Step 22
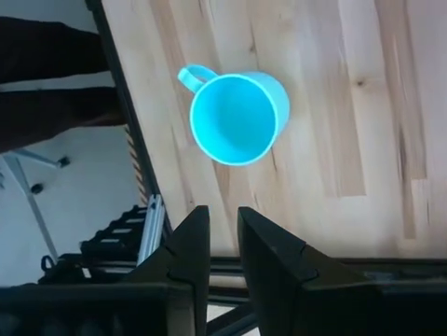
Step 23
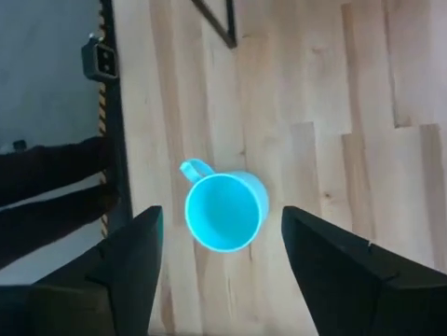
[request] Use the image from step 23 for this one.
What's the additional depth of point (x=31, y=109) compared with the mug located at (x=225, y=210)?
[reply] 1.127 m
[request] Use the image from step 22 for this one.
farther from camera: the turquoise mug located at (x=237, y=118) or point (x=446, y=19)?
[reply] The turquoise mug located at (x=237, y=118)
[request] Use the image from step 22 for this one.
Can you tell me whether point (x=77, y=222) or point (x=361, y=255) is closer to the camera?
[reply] Point (x=361, y=255)
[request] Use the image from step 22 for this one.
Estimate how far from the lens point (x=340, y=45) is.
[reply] 0.312 m
